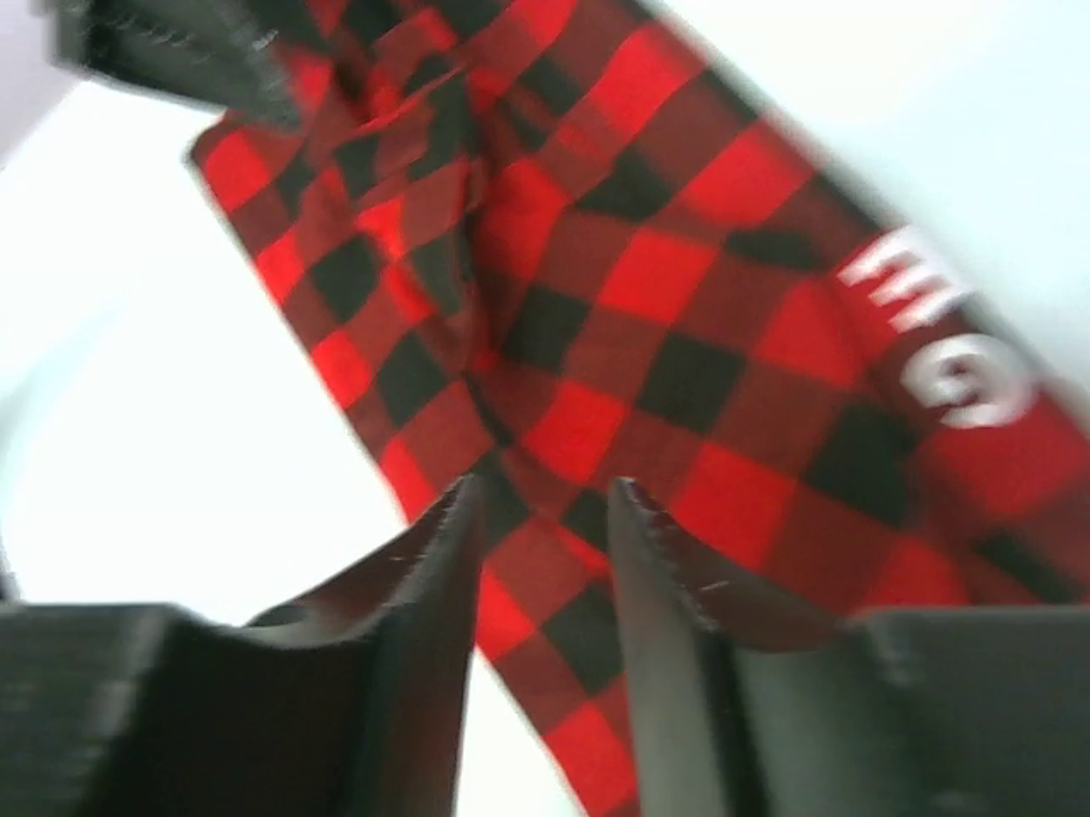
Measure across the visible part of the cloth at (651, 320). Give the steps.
Physical span ≈ 25.8 cm
Edges: (388, 478), (863, 194)
Span in pixels = √((863 − 388)² + (478 − 194)²) = 553 px
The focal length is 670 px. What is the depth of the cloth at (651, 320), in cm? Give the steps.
Depth = focal length × physical span ÷ span in pixels = 670 × 25.8 ÷ 553 = 31.3 cm
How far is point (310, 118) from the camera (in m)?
0.386
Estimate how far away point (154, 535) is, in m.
0.411
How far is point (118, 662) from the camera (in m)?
0.033
